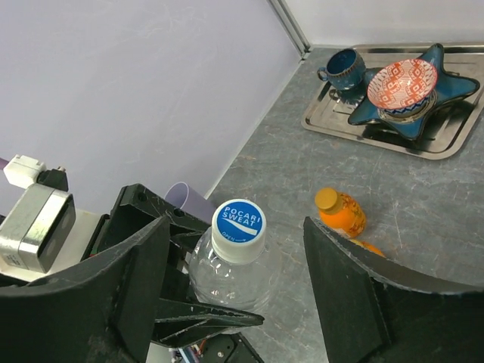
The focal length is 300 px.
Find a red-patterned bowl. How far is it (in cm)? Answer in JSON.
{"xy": [401, 88], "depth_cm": 59.1}
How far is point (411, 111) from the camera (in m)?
0.537
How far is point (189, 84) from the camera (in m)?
0.759
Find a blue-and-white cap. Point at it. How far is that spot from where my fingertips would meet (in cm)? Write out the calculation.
Where the fingertips would meet: at (236, 223), depth ≈ 14.9 cm
Blue-and-white cap: at (239, 223), depth ≈ 16.2 cm
Ahead = object depth − fingertip depth = 16.2 − 14.9 = 1.3 cm
Right of the fingertips ≈ 0.1 cm
Down from the fingertips ≈ 0.2 cm
Distance = √(ahead² + right² + down²) = √(1.3² + 0.1² + 0.2²) = 1.3 cm
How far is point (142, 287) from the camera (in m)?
0.105
